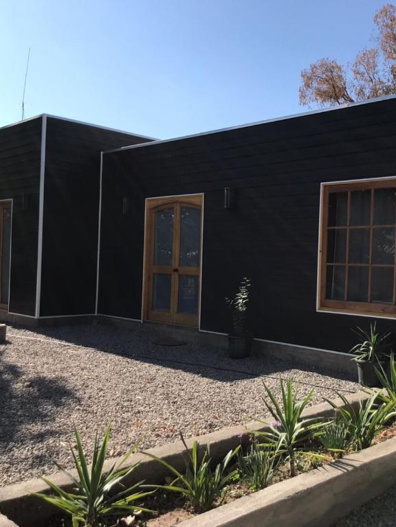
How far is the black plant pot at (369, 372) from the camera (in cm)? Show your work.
Opposite edges: (368, 360), (368, 387)
Actual size ≈ 27.6 cm
Size in the image = 387 - 360 = 27 px
Focal length ≈ 510 px
Distance = focal length * actual size / size in the image = 510 * 27.6 / 27 = 521.3 cm
